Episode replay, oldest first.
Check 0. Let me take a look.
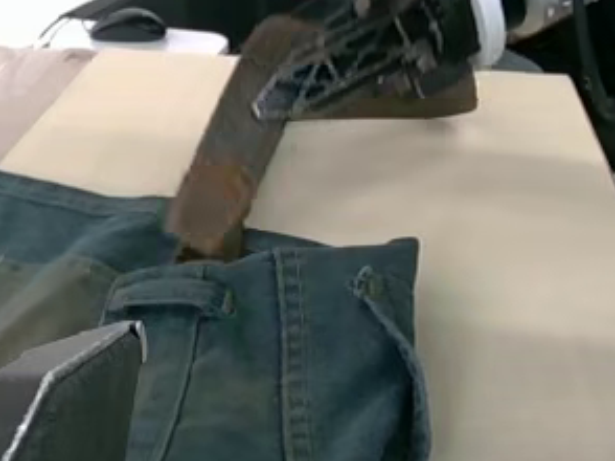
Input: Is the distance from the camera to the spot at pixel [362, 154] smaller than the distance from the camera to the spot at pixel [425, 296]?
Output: No.
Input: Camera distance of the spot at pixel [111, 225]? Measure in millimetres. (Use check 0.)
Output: 444
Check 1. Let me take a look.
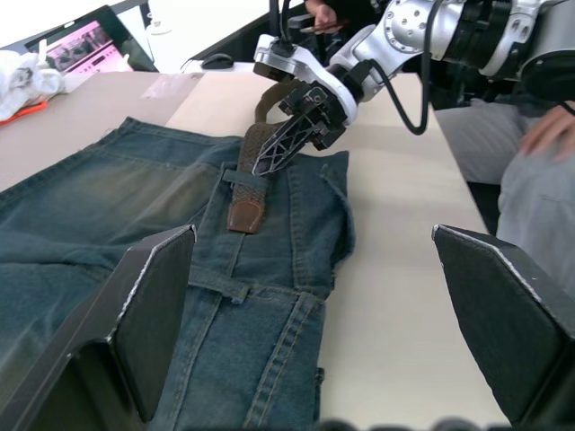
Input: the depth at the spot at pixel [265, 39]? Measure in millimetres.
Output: 331
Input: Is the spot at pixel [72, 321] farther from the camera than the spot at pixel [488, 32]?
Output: No.
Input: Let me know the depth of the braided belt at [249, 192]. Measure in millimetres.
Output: 338
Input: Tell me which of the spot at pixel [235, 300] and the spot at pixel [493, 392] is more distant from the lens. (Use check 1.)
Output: spot at pixel [235, 300]
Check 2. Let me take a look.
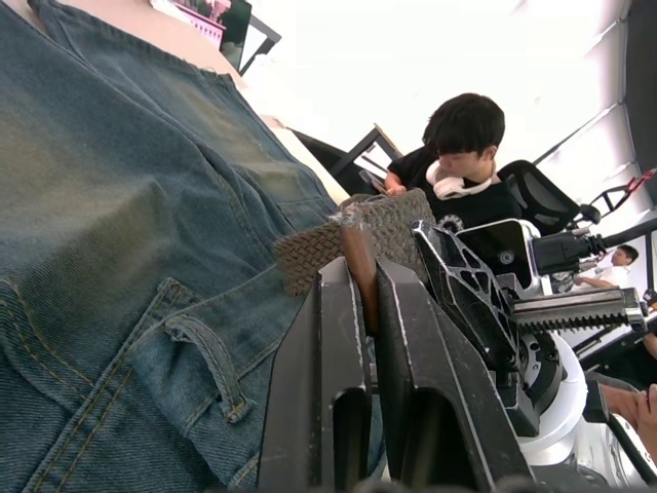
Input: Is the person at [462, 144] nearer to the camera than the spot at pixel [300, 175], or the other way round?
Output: spot at pixel [300, 175]
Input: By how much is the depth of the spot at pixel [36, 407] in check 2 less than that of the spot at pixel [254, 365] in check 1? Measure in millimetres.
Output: 85
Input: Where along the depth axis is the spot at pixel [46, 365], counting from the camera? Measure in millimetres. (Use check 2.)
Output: 146
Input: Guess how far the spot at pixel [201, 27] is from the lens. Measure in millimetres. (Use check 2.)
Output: 837
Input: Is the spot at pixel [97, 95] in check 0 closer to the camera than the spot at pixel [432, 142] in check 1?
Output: No.
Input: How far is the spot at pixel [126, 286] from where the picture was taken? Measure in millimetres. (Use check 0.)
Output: 373
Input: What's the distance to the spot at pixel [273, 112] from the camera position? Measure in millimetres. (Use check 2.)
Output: 678
